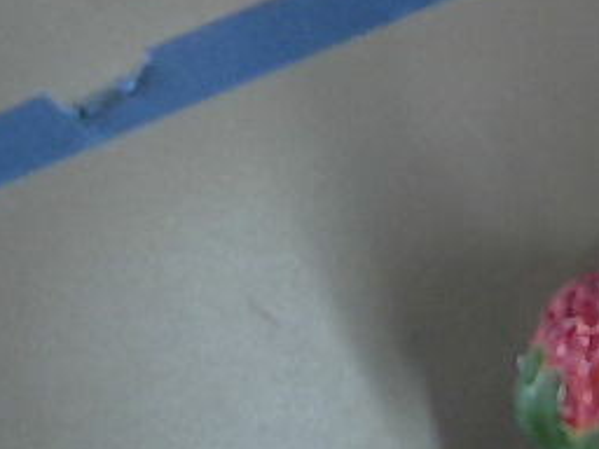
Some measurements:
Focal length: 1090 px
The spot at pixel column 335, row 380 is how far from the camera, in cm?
around 16.9 cm
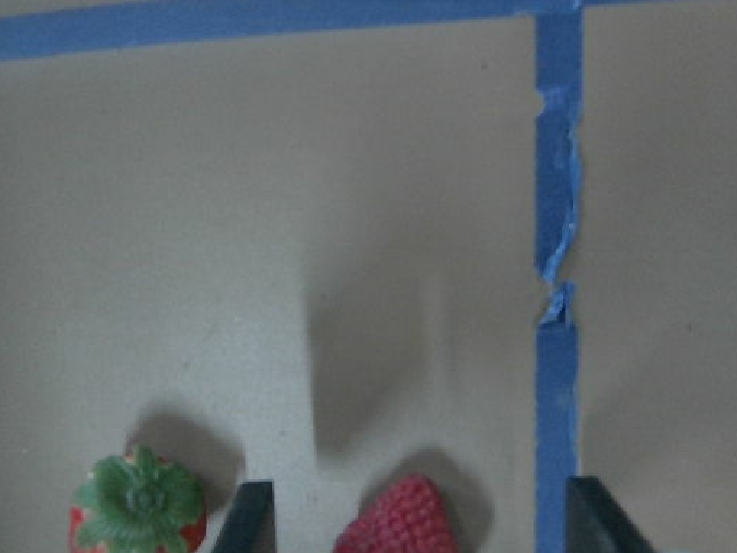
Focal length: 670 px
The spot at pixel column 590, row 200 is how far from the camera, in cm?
around 17.6 cm
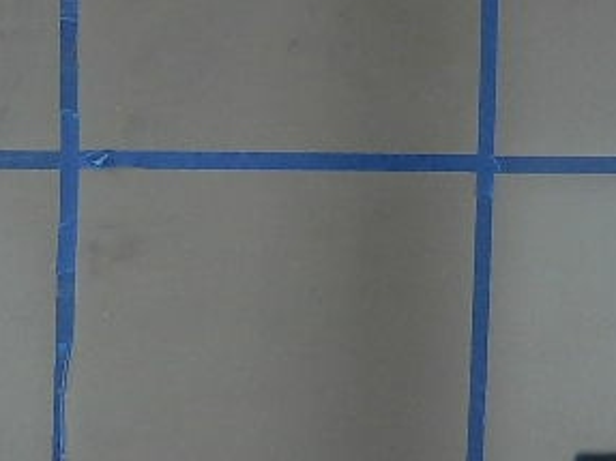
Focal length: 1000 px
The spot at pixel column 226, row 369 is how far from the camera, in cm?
around 55.9 cm
